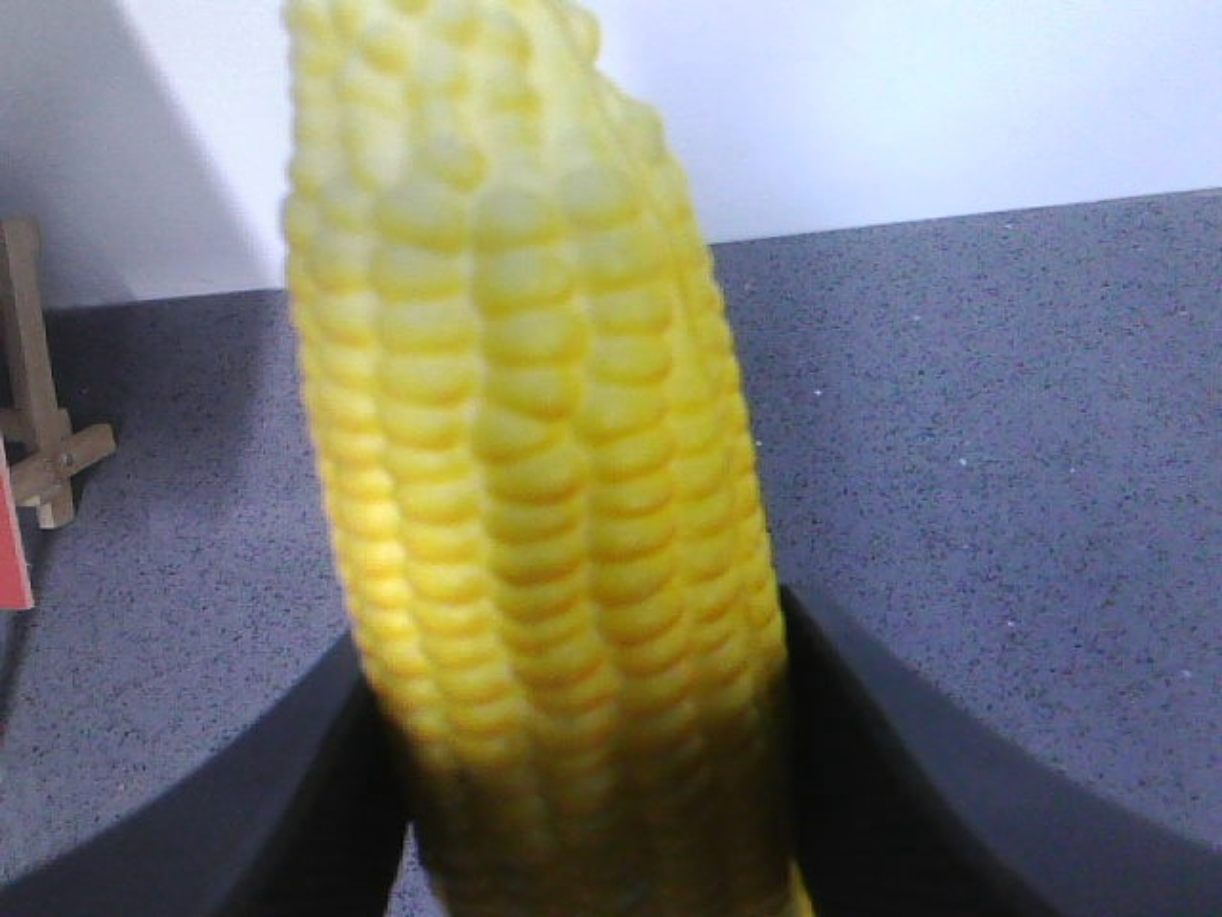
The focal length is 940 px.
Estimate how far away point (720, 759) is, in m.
0.094
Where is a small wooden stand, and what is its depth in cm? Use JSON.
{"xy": [44, 413], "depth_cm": 51.7}
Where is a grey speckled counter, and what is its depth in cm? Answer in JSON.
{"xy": [991, 478], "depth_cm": 44.9}
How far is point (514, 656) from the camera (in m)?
0.086
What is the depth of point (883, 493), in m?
0.455
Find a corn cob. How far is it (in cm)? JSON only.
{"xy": [543, 478], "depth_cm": 8.1}
